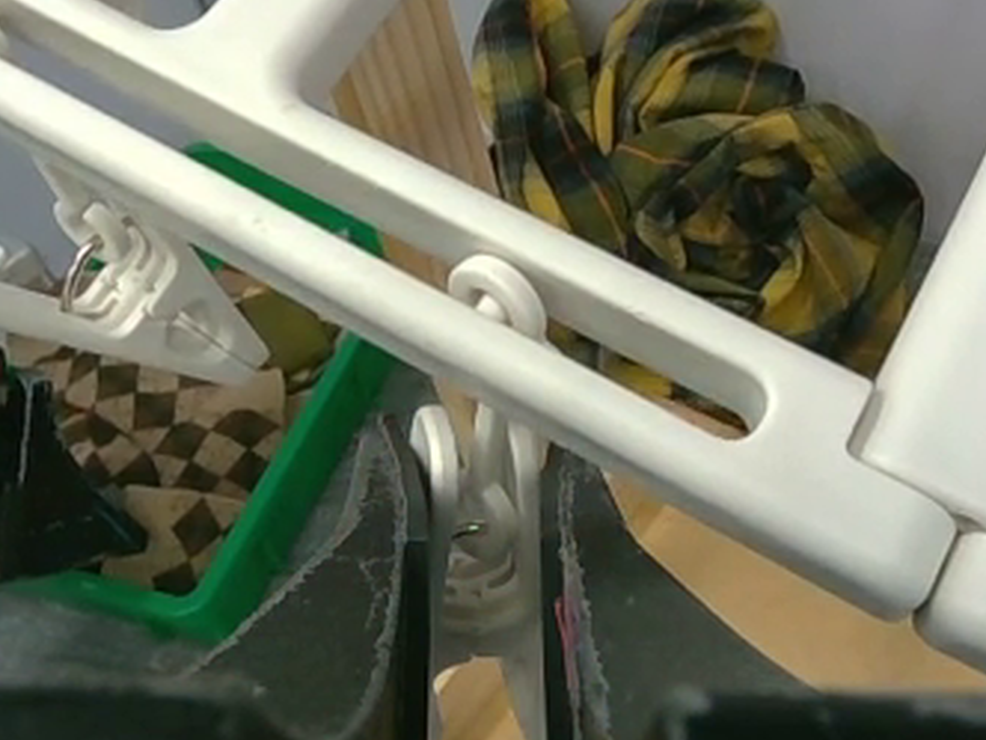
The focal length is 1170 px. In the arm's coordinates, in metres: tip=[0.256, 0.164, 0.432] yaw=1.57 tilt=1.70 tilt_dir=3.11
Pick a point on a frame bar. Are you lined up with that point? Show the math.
Frame bar: at (464, 230)
Going straight down, the gripper lands at: (499, 471)
Gap right in the picture ≈ 0.006 m (as if seen from straight overhead; perspective puts the point's pixel left of the landing spot)
Gap up in the picture ≈ -0.003 m
Picture right, in the arm's axes = (cos(yaw), sin(yaw)) = (cos(1.57), sin(1.57)) = (0.001, 1.000)
Picture up, in the arm's axes = (-sin(yaw), cos(yaw)) = (-1.000, 0.001)
Move = gap right · picture right + gap up · picture up = 0.006 · (0.001, 1.000) + (-0.003) · (-1.000, 0.001) = (0.003, 0.006) m
New position = tip + move = (0.256, 0.164) + (0.003, 0.006) = (0.259, 0.170) m
Distance to move = √(0.003² + 0.006²) = 0.007 m
Lined up (within 0.02 m)? 0.007 < 0.02, so yes
